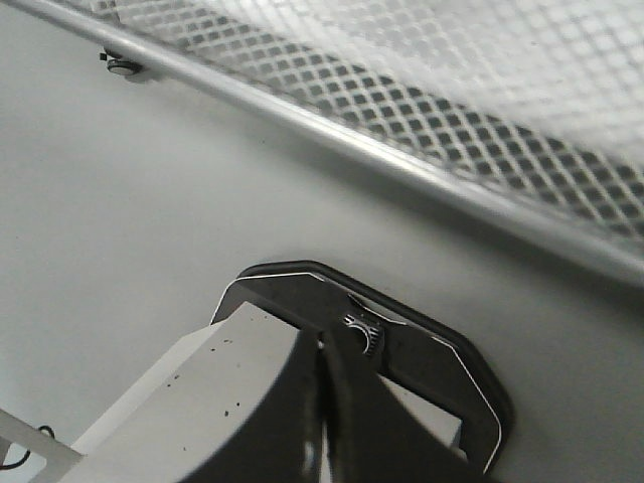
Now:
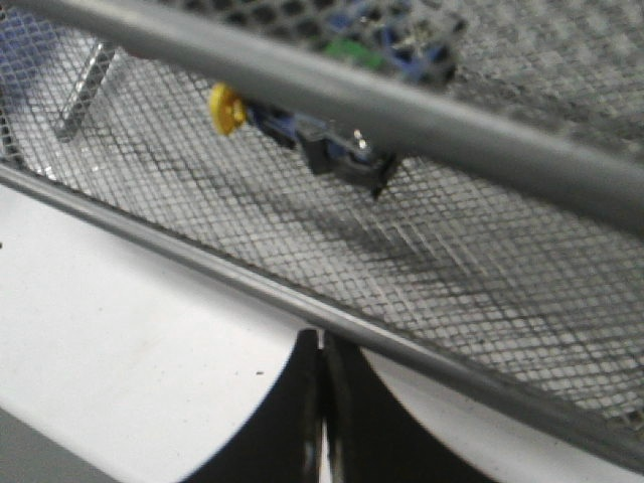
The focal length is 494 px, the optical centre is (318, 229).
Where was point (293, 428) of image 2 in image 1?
on the gripper
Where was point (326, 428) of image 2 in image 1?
on the gripper
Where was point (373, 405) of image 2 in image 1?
on the gripper
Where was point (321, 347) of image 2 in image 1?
on the gripper
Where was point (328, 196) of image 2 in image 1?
out of view
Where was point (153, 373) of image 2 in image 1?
out of view
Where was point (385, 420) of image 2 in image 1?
on the gripper
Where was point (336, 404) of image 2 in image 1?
on the gripper
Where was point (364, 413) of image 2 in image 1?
on the gripper
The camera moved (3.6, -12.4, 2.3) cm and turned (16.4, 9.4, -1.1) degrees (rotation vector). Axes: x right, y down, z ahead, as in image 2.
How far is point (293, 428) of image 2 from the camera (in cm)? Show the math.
Match in image 1: it moves with the camera, so can't triangulate
Depth ≈ 7.3 cm
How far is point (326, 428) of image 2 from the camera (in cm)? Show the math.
Match in image 1: it moves with the camera, so can't triangulate
Depth ≈ 8.9 cm
